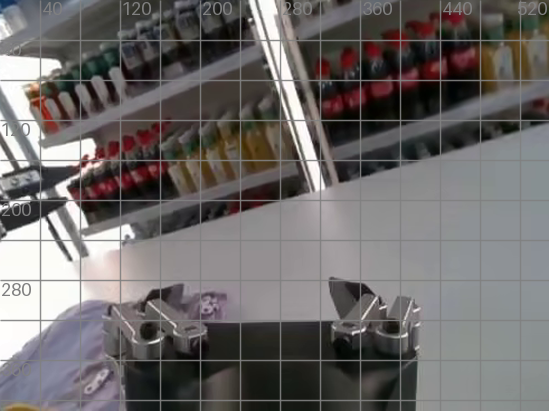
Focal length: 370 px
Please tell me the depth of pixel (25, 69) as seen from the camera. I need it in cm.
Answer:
Somewhere near 184 cm.
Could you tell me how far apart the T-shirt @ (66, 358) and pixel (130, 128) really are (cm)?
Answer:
The distance is about 133 cm.
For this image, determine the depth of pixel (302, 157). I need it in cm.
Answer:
That's 104 cm.
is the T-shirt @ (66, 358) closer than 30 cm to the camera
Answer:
No
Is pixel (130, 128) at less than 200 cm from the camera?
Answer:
Yes
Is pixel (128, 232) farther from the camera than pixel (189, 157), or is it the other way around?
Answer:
I'd go with pixel (128, 232).
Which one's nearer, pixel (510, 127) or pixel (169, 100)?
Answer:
Pixel (510, 127) sits closer.
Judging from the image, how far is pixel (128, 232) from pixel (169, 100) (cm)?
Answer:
Around 61 cm.
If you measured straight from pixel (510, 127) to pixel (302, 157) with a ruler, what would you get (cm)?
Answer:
They're about 66 cm apart.
